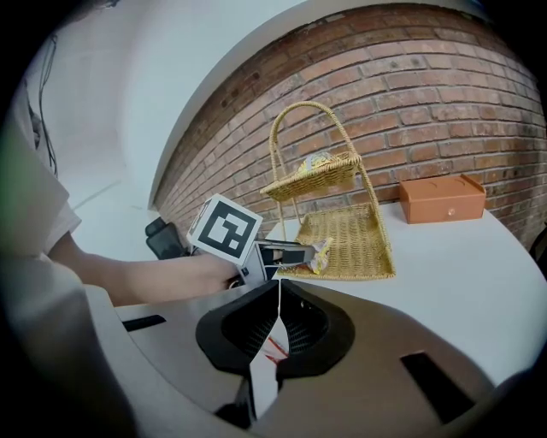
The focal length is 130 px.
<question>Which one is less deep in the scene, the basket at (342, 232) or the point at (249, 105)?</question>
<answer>basket at (342, 232)</answer>
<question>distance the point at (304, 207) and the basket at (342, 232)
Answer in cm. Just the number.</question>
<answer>23.7</answer>
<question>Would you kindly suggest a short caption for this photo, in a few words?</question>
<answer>Gripper reaching into a two-tier basket</answer>
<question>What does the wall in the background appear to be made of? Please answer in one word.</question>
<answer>Brick</answer>
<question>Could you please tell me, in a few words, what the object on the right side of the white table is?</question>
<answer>An orange-brown box</answer>
